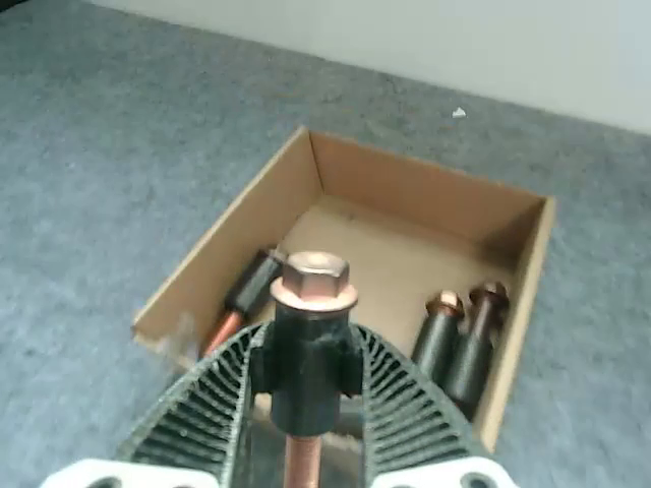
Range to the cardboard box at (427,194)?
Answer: Its depth is about 28.1 centimetres.
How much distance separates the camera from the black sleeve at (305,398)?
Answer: Around 11.4 centimetres.
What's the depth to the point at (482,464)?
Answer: The camera is 7.5 centimetres from the point at (482,464).
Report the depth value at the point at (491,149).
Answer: It's roughly 34.6 centimetres from the lens.
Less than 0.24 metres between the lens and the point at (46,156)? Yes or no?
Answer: no
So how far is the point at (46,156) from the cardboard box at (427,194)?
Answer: Roughly 31.0 centimetres in a straight line.
